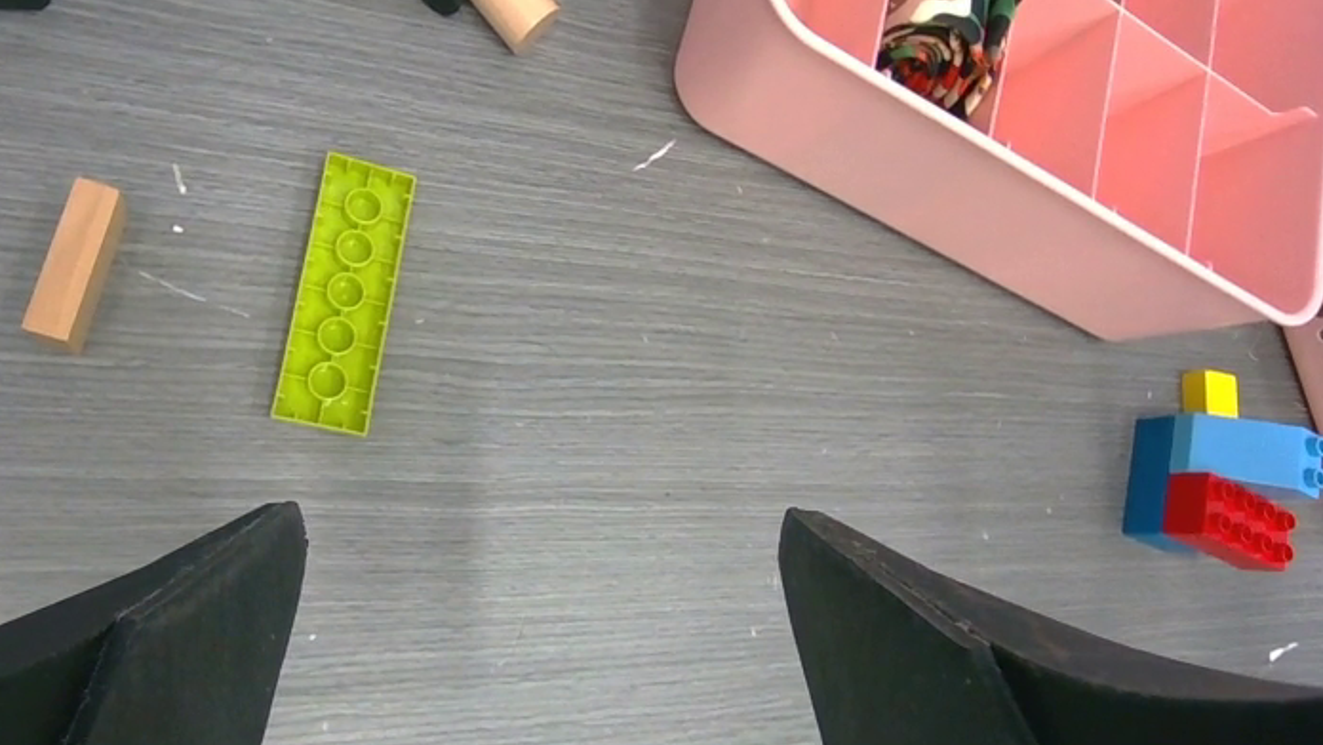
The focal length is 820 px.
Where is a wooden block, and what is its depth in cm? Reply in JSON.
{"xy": [86, 241], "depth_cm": 24.7}
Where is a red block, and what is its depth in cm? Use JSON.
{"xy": [1228, 523], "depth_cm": 38.9}
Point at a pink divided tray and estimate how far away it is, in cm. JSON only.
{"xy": [1127, 189], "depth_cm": 39.6}
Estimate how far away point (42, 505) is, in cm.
25.5
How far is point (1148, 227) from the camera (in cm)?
37.9
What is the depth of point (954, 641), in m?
0.087
